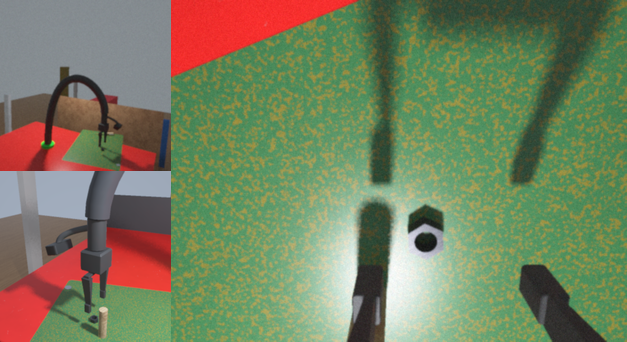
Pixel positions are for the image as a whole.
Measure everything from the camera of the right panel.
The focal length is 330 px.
Q: Does the nut at (426, 248) sit beyond the 100 mm mark from the camera? Return JSON.
A: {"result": true}
Q: Does the spot at (537, 84) sit beyond the 200 mm mark from the camera? Return JSON.
A: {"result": false}
Q: Does the spot at (507, 292) sit beyond the 400 mm mark from the camera? Return JSON.
A: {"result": false}
Q: Does the spot at (393, 222) sit beyond the 100 mm mark from the camera? Return JSON.
A: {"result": true}
